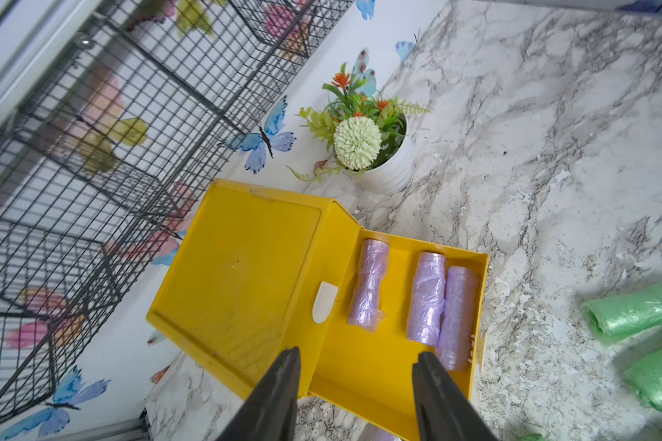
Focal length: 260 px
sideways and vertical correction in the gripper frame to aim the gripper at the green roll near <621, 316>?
right by 11.6 in, then down by 5.3 in
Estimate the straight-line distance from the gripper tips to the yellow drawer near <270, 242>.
7.7 in
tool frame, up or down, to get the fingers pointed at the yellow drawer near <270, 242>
down
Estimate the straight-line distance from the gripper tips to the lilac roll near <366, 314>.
9.1 in
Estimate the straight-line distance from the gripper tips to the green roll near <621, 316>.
14.0 in
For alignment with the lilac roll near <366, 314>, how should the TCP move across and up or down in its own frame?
right by 0.6 in, then down by 6.2 in
